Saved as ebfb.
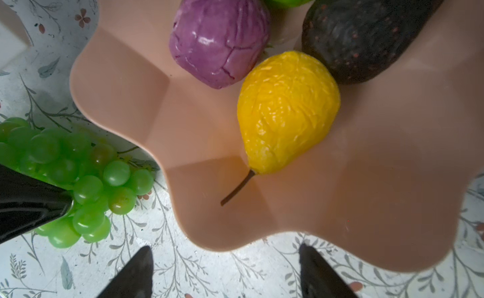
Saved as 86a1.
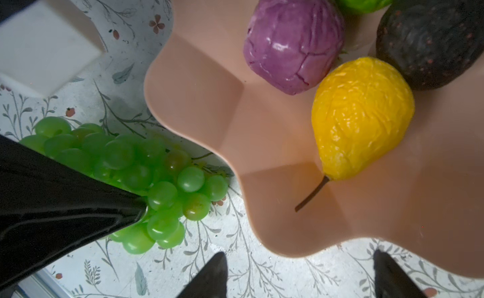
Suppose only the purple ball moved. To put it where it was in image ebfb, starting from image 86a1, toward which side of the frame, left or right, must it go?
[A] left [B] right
A
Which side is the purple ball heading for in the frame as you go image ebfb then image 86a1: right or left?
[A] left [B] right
B
